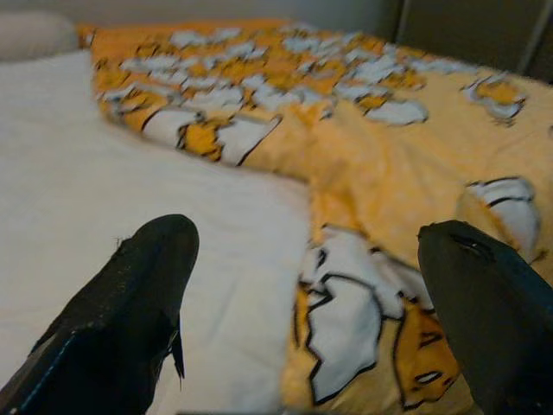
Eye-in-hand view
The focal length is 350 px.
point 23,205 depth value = 17.6 in
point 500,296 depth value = 2.6 in
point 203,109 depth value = 24.1 in
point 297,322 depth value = 12.9 in
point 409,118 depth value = 25.4 in
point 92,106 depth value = 27.5 in
